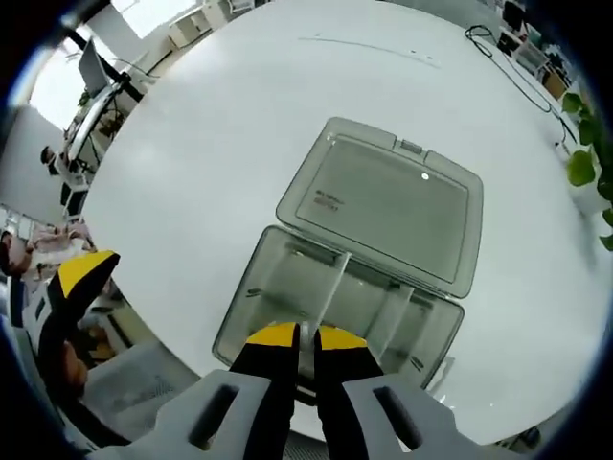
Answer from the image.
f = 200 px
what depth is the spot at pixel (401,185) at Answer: 150 mm
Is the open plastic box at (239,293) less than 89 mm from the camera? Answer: Nope
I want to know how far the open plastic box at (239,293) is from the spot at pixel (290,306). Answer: 52 mm
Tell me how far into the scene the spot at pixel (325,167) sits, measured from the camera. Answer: 162 mm
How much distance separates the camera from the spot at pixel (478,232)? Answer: 123 mm
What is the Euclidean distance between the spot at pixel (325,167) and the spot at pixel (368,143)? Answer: 46 mm
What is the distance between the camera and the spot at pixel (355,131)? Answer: 164 mm
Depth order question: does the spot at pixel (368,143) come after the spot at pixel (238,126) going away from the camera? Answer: Nope
